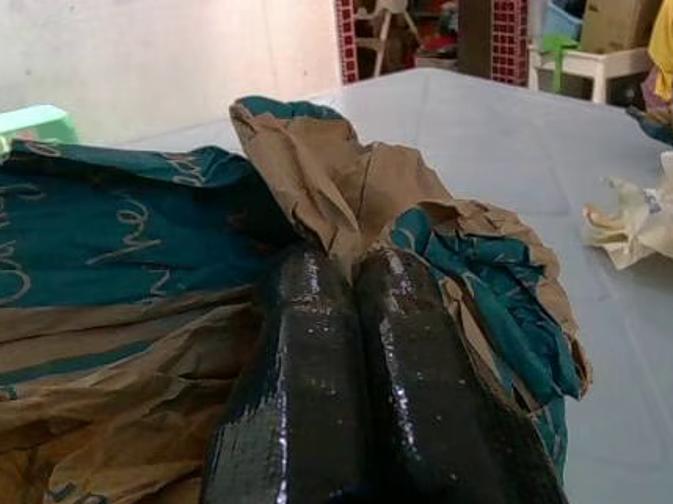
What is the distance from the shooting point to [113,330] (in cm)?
10.2

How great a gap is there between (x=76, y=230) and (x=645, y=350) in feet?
0.880

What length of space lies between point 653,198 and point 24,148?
14.38 inches

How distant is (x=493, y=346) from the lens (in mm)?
115

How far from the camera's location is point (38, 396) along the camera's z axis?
88 millimetres

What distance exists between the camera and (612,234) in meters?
0.402

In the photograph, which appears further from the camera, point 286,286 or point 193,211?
point 193,211

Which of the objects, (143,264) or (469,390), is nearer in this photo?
(469,390)

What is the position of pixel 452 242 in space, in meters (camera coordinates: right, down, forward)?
(0.022, -0.002, 0.127)

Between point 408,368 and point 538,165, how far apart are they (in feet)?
1.650

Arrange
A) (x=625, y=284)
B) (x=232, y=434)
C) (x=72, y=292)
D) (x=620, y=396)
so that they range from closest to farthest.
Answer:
(x=232, y=434)
(x=72, y=292)
(x=620, y=396)
(x=625, y=284)

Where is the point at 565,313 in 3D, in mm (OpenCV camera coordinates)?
(42, 11, 123)

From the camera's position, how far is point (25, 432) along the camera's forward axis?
87mm

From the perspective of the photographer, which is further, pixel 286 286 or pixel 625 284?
pixel 625 284

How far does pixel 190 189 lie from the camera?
0.384 feet

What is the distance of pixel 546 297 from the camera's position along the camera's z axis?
0.409 ft

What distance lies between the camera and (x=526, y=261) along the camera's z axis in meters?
0.128

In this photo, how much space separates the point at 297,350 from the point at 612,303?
0.305 metres

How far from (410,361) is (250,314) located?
0.046 m

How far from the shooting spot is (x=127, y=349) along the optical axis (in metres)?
0.100

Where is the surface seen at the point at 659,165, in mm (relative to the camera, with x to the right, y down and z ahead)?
(250, -67, 510)

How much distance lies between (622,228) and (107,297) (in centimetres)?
36.3

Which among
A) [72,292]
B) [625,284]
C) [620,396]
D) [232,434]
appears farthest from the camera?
[625,284]
